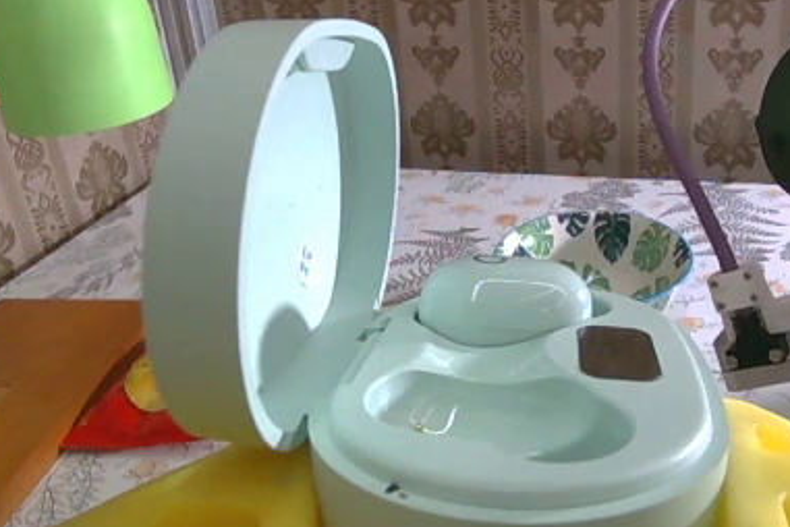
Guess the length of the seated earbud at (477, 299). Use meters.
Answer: 0.021 meters.
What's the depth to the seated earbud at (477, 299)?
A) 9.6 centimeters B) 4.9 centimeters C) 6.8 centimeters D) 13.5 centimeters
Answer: A) 9.6 centimeters
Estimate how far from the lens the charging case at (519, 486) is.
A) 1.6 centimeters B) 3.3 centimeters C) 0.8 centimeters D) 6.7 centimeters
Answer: D) 6.7 centimeters
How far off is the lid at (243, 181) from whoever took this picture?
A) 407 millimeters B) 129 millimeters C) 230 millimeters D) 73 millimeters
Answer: D) 73 millimeters
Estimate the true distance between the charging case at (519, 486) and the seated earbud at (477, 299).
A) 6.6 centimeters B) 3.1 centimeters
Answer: B) 3.1 centimeters
